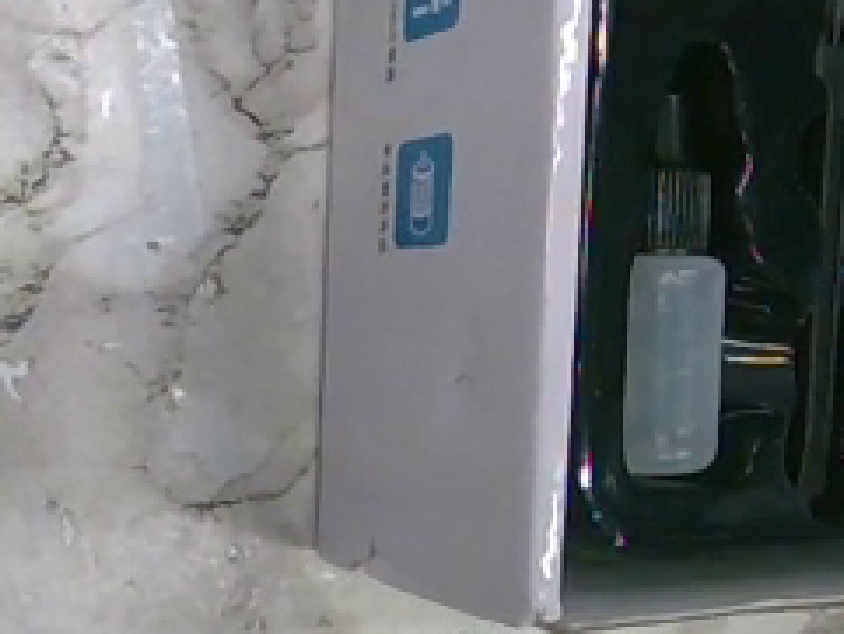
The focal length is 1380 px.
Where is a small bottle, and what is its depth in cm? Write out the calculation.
Pixel: (674, 376)
Opposite edges: (669, 479), (686, 122)
Apparent span = √((686 - 669)² + (479 - 122)²) = 357 px
Physical span ≈ 5.0 cm
Depth = focal length · physical span / apparent span = 1380 · 5.0 / 357 = 19.3 cm
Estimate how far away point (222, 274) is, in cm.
22.1
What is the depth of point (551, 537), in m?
0.180
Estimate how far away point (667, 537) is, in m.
0.193
